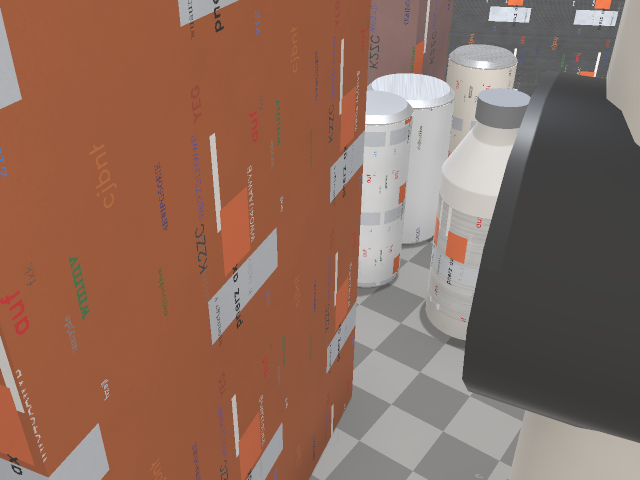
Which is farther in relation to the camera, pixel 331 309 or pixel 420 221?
pixel 420 221

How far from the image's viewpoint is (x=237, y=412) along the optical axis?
0.800 feet

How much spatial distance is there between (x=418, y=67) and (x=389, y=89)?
0.242 feet

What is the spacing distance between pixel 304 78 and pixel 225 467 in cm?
14.1

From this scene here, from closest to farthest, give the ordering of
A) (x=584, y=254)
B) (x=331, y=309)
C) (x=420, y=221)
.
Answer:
1. (x=584, y=254)
2. (x=331, y=309)
3. (x=420, y=221)

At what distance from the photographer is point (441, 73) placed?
60.8cm

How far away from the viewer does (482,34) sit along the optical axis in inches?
104.56

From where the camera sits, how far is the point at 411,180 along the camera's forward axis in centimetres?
51.0

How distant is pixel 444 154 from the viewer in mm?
513

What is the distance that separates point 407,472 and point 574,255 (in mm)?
241

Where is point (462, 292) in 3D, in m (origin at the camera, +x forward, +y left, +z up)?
(0.431, -0.090, -0.033)

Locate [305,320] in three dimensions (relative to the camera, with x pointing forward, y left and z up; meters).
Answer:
(0.293, 0.006, -0.035)

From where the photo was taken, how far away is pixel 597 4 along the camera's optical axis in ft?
8.36

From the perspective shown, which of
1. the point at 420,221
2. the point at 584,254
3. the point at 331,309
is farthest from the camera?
the point at 420,221

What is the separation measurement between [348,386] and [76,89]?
290 millimetres

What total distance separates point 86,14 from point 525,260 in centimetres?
10.6

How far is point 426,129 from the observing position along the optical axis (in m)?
0.49

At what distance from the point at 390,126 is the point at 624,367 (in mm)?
293

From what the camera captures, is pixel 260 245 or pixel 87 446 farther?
pixel 260 245

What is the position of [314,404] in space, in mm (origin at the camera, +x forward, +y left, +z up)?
(334, 3, -81)

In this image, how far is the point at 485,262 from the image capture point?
0.16 m

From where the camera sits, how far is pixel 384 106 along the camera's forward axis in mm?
438
